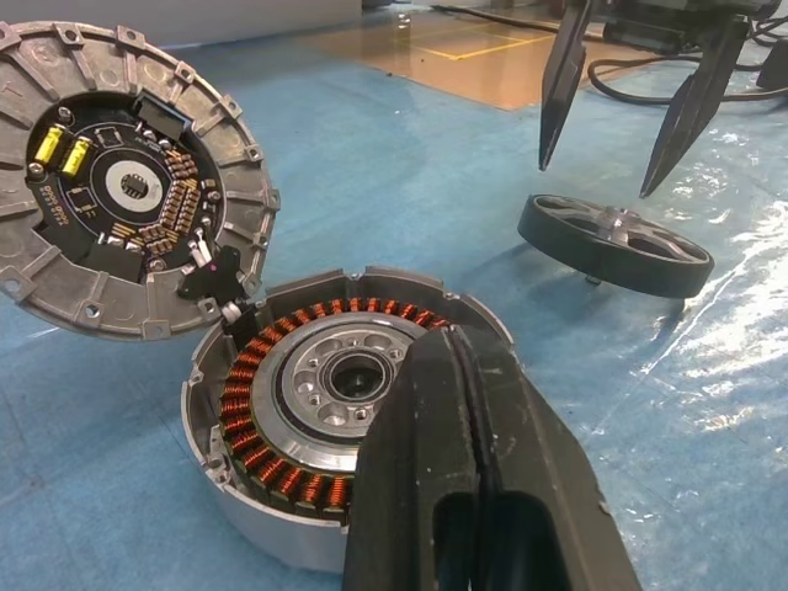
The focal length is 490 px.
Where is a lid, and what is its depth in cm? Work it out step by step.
Location: (136, 175)
Edge pixels: (139, 33), (139, 339)
Apparent span = 339 − 33 = 306 px
Real span ≈ 9.0 cm
Distance = focal length × real span / apparent span = 490 × 9.0 / 306 = 14.4 cm
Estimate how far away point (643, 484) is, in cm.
15.0
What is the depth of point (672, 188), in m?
0.312
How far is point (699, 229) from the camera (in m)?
0.273
